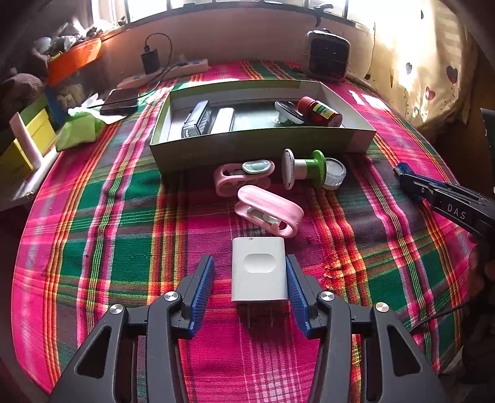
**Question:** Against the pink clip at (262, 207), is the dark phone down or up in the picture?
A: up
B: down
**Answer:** A

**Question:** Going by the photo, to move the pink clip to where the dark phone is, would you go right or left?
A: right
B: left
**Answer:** B

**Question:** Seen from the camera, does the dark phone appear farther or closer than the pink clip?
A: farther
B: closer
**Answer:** A

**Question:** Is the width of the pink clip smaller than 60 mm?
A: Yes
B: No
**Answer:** A

